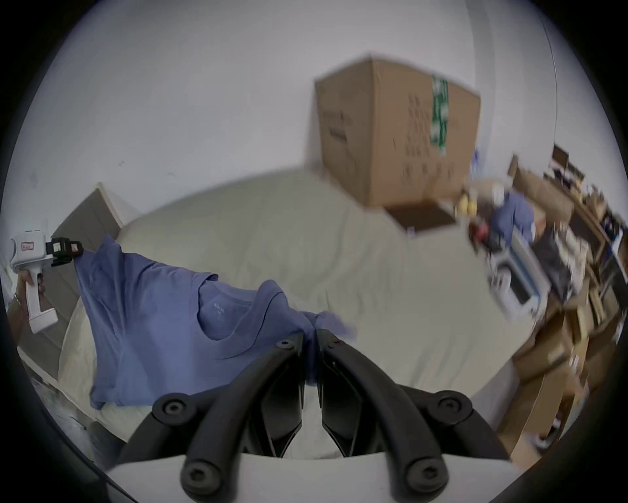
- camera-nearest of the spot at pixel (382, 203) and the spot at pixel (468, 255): spot at pixel (468, 255)
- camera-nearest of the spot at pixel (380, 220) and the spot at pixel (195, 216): spot at pixel (380, 220)
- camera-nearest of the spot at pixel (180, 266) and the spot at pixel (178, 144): spot at pixel (180, 266)
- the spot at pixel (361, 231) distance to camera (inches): 21.9
